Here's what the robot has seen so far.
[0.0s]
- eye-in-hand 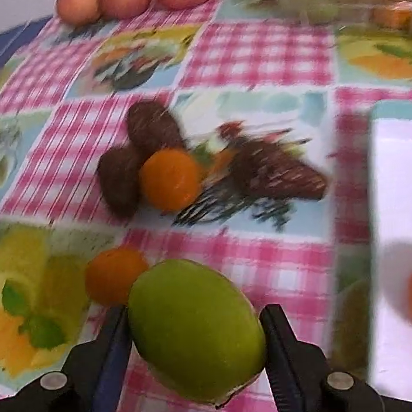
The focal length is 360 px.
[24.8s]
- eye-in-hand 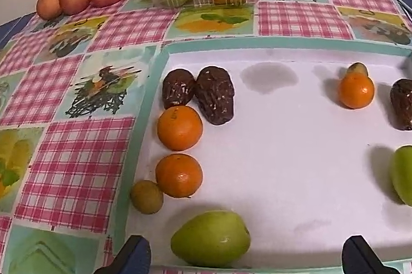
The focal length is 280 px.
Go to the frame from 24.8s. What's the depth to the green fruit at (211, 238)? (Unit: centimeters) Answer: About 17.0 cm.
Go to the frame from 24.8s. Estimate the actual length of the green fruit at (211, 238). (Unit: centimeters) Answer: About 5.3 cm.
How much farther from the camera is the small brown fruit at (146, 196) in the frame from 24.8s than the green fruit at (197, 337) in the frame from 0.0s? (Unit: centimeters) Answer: 10.8 cm.
